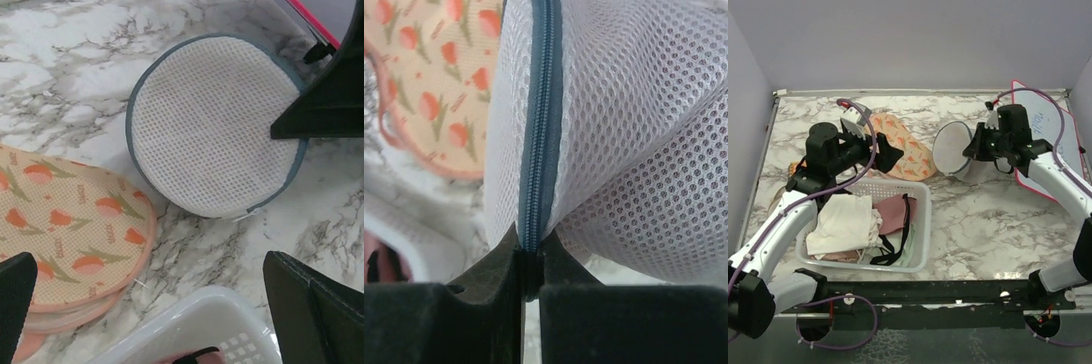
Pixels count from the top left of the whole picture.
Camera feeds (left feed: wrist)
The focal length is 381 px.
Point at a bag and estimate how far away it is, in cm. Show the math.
Position in the image: (213, 138)
Opposite edges: (146, 69), (292, 179)
Span in pixels = √((292 − 146)² + (179 − 69)²) = 183 px
Physical span ≈ 16.6 cm
Distance from the camera = focal length × physical span / span in pixels = 381 × 16.6 / 183 = 34.6 cm
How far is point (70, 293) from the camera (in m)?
0.344
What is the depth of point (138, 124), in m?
0.357
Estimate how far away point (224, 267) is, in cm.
44.4
